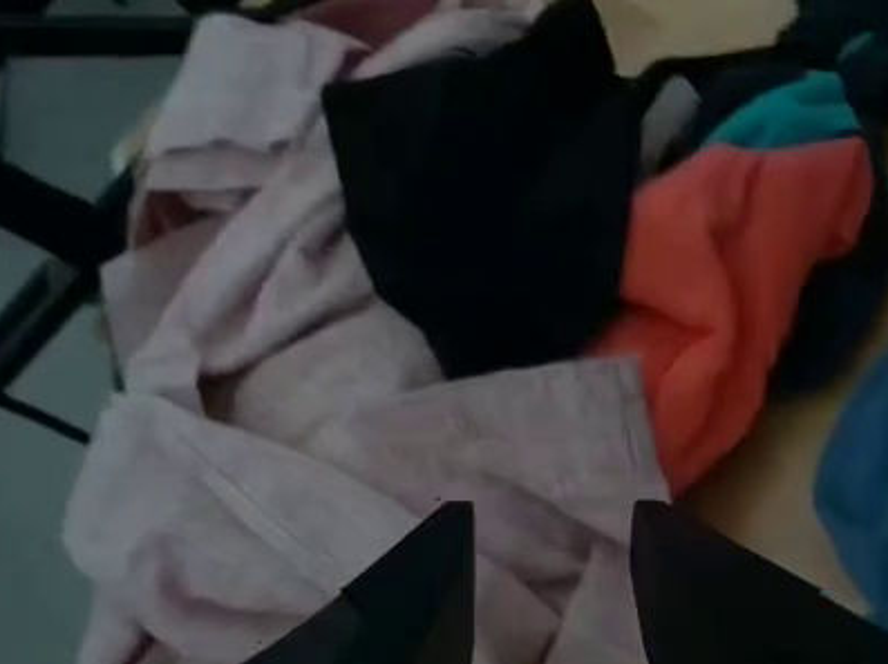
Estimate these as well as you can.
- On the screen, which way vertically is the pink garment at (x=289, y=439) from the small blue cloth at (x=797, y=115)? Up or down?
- down
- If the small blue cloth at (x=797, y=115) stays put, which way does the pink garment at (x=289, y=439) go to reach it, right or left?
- right
